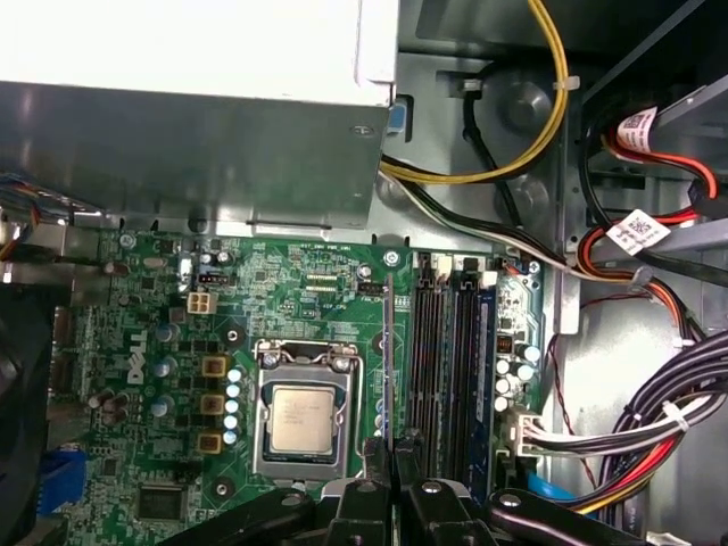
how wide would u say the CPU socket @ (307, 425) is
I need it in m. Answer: ~0.05 m
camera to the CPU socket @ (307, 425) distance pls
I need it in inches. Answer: ~9 in
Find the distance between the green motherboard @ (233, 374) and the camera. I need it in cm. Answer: ~22 cm
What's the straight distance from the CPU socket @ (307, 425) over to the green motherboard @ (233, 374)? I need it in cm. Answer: ~4 cm
